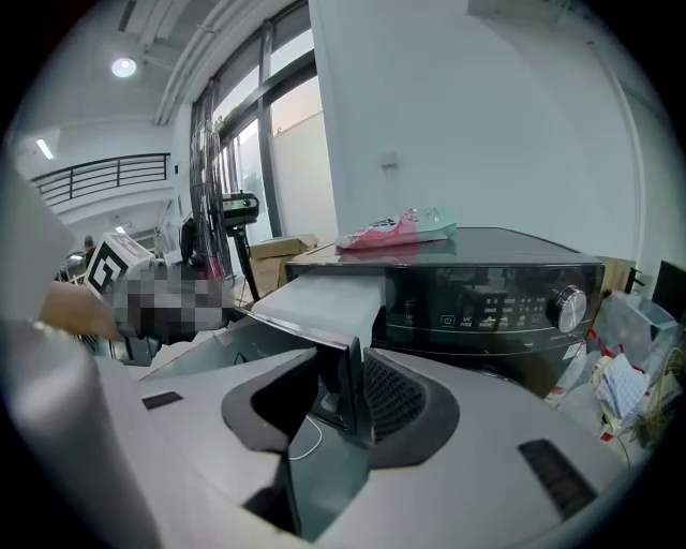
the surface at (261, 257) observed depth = 1345 mm
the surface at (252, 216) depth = 674 mm
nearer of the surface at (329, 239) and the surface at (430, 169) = the surface at (430, 169)
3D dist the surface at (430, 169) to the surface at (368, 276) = 852 mm
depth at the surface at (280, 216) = 1725 mm
